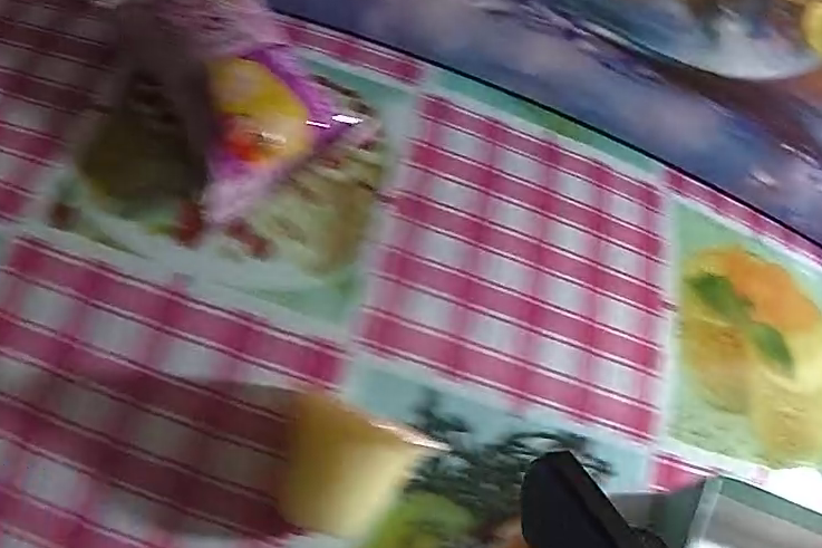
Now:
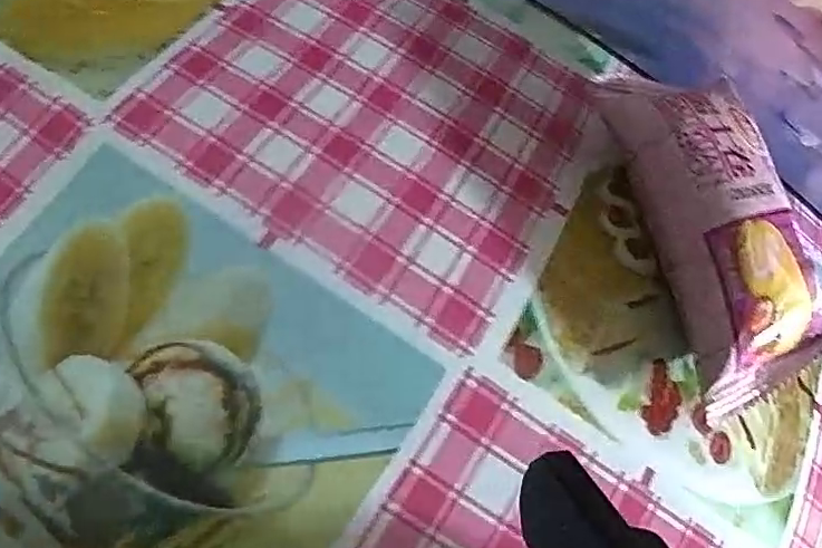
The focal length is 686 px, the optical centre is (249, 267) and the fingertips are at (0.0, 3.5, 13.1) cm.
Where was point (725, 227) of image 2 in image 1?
[198, 74]
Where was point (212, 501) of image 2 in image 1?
out of view
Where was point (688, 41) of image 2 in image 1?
out of view
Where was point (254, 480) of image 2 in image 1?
out of view
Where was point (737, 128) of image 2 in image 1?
[222, 0]
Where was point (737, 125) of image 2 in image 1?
out of view
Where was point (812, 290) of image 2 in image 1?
[309, 99]
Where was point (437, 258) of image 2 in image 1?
out of view
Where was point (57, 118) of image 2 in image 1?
out of view
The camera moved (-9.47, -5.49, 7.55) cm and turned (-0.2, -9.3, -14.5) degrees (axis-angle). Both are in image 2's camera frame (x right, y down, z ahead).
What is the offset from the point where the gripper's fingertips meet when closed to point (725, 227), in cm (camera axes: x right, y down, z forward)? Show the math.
Match in image 1: (198, 74)
Lens distortion: too large to triangulate
Estimated depth ≈ 15.7 cm
Right of the camera ≈ 13.2 cm
Down from the camera ≈ -1.1 cm
From the fingertips = (right, down, depth) - fingertips = (13.2, -1.1, 15.7) - (0.0, 3.5, 13.1) = (13.2, -4.6, 2.6) cm
Between the fingers? no
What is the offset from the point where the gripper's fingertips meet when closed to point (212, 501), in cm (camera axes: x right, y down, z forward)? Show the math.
Match in image 1: out of view, so can't triangulate
Estimated depth ≈ 15.3 cm
Right of the camera ≈ -0.9 cm
Down from the camera ≈ 5.5 cm
From the fingertips = (right, down, depth) - fingertips = (-0.9, 5.5, 15.3) - (0.0, 3.5, 13.1) = (-0.9, 2.0, 2.2) cm
Between the fingers? no
